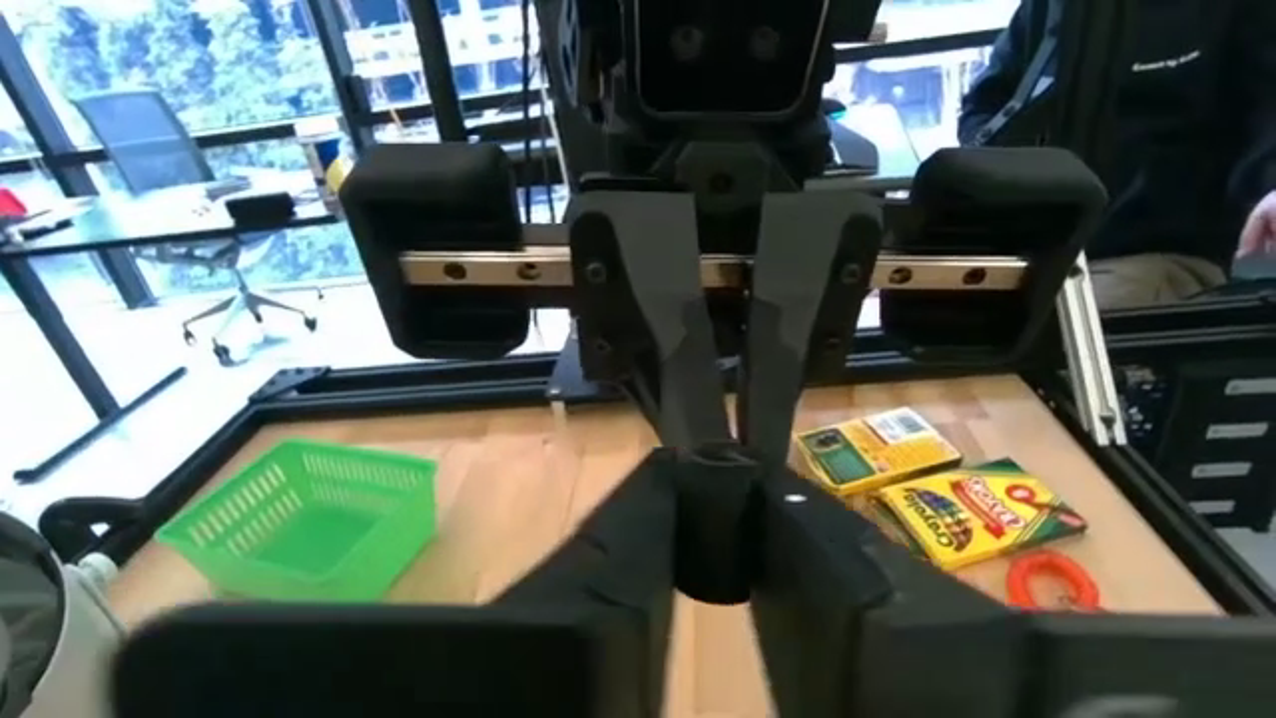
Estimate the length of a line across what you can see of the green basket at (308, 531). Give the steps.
Real span ≈ 16.8 cm
Edge pixels: (174, 520), (433, 520)
Span in the image = 433 - 174 = 259 px
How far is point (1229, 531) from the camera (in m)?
0.60
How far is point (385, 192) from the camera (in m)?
0.15
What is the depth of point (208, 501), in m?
0.44
